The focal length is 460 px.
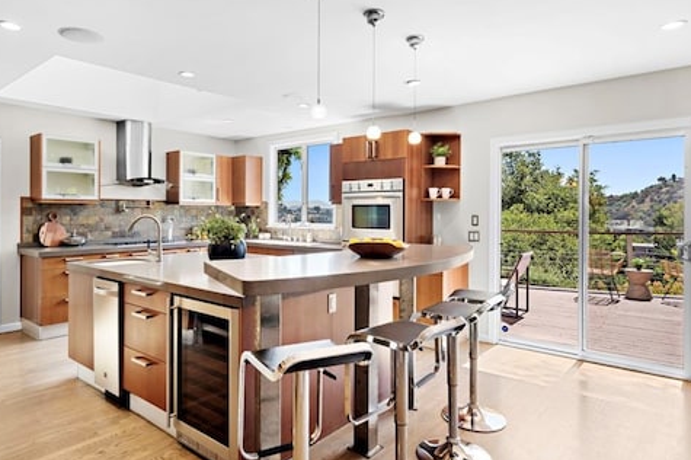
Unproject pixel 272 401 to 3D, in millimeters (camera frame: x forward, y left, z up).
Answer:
(2073, 331, -765)

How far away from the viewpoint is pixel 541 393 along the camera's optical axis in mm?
3627

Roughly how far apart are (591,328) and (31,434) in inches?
179

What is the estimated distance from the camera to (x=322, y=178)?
658 centimetres

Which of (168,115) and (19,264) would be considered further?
(168,115)

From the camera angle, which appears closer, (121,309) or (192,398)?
(192,398)

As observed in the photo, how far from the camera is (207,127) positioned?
6.42 meters

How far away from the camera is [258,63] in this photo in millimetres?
3650

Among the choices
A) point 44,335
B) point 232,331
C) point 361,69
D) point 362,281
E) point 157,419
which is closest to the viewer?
point 362,281

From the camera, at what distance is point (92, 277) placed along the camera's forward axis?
328cm

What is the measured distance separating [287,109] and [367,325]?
331 centimetres

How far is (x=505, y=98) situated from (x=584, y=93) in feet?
2.30

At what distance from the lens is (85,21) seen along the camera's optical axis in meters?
2.70

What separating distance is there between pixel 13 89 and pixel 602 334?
6.26m

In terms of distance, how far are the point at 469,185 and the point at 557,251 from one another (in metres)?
1.07

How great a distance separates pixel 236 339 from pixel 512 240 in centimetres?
354

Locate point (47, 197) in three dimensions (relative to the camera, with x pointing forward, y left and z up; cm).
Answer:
(489, 334, 36)

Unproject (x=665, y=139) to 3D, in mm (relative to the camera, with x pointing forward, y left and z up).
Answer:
(4127, -2662, 767)

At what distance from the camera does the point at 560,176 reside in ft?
15.2

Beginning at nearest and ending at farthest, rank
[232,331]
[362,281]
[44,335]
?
[362,281] → [232,331] → [44,335]

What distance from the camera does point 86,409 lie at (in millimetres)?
3005

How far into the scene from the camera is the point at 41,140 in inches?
189

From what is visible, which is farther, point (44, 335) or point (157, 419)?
point (44, 335)
